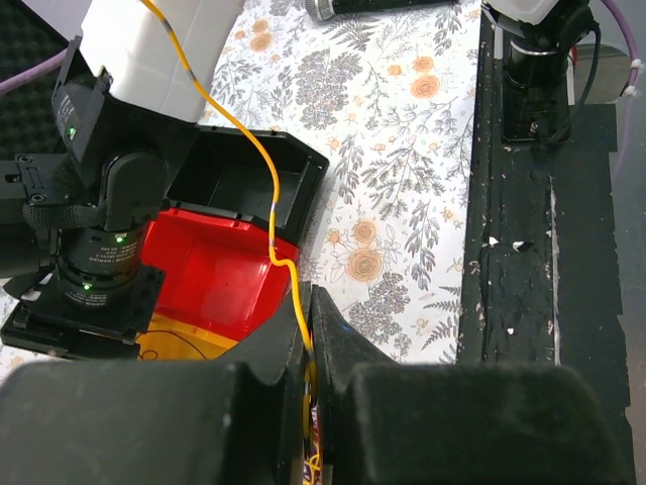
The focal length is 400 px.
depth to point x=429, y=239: 44.7 cm
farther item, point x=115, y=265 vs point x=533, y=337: point x=533, y=337
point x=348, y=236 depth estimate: 47.8 cm
